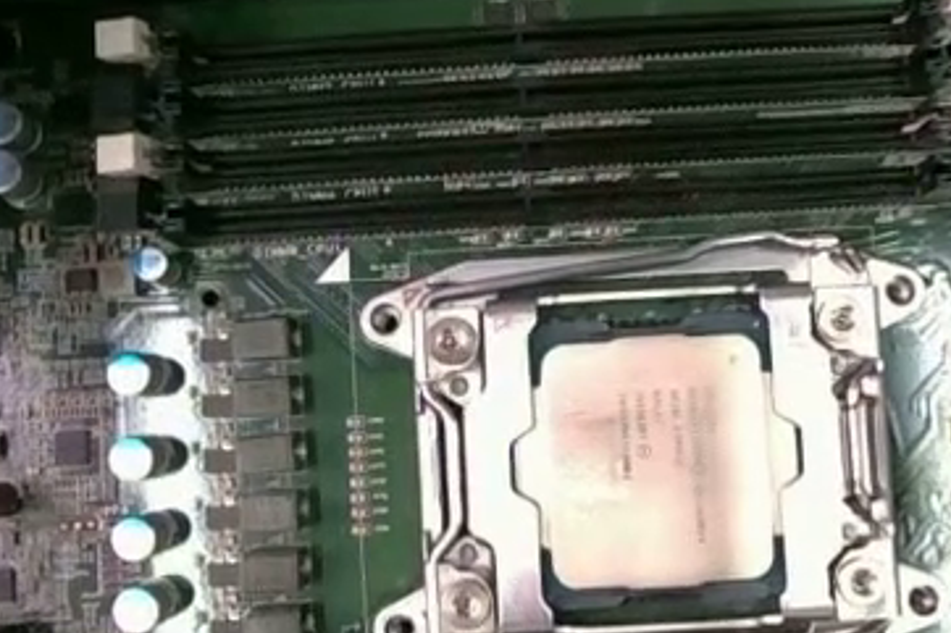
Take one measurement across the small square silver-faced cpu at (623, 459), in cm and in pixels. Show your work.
Actual size ≈ 8.3 cm
Endpoints: (421, 470), (888, 446)
Size in pixels = √((888 − 421)² + (470 − 446)²) = 468 px
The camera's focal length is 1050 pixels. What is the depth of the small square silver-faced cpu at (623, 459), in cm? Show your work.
Distance from the camera = focal length × actual size ÷ size in pixels = 1050 × 8.3 ÷ 468 = 18.6 cm
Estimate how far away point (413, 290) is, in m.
0.190
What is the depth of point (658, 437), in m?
0.181
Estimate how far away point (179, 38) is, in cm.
18.7
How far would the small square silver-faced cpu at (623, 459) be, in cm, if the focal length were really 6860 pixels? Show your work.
Distance from the camera = focal length × actual size ÷ size in pixels = 6860 × 8.3 ÷ 468 = 121.7 cm
